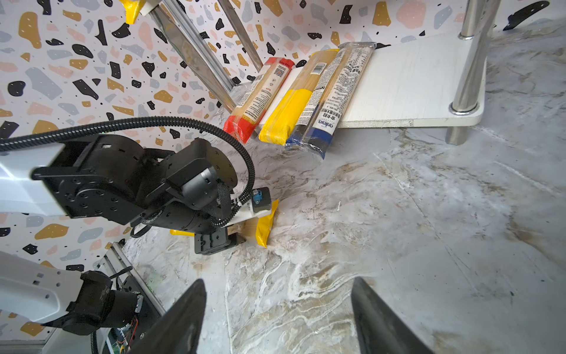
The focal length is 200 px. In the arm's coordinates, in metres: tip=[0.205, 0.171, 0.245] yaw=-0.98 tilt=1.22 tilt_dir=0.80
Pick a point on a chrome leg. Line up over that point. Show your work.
Chrome leg: at (457, 133)
Going straight down, the gripper lands at: (362, 327)
Error right in the picture ≈ 0.199 m
Error up in the picture ≈ 0.212 m
Picture right, in the arm's axes = (cos(yaw), sin(yaw)) = (cos(-0.98), sin(-0.98)) = (0.557, -0.830)
Picture up, in the arm's axes = (-sin(yaw), cos(yaw)) = (0.830, 0.557)
Move = error right × picture right + error up × picture up = 0.199 × (0.557, -0.830) + 0.212 × (0.830, 0.557) = (0.287, -0.047) m
Target = tip + move = (0.205, 0.171) + (0.287, -0.047) = (0.492, 0.124) m
Distance to move = √(0.287² + (-0.047)²) = 0.291 m
Already lined up (within 0.02 m)? 0.291 ≥ 0.02, so no
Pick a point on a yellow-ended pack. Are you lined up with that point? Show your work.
Yellow-ended pack: at (278, 127)
Going straight down, the gripper lands at: (362, 327)
Error right in the picture ≈ -0.067 m
Error up in the picture ≈ 0.307 m
Picture right, in the arm's axes = (cos(yaw), sin(yaw)) = (cos(-0.98), sin(-0.98)) = (0.557, -0.830)
Picture up, in the arm's axes = (-sin(yaw), cos(yaw)) = (0.830, 0.557)
Move = error right × picture right + error up × picture up = -0.067 × (0.557, -0.830) + 0.307 × (0.830, 0.557) = (0.217, 0.227) m
Target = tip + move = (0.205, 0.171) + (0.217, 0.227) = (0.422, 0.398) m
Distance to move = √(0.217² + 0.227²) = 0.314 m
Lined up (within 0.02 m)? 0.314 ≥ 0.02, so no
